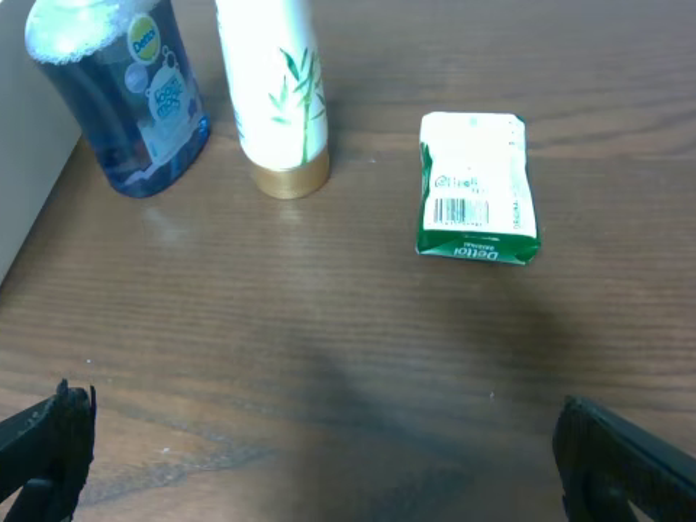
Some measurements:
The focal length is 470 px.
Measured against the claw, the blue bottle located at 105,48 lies left.
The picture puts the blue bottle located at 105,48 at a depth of 0.21 meters.
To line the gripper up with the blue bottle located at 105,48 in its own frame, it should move 0.10 meters left and 0.07 meters up.
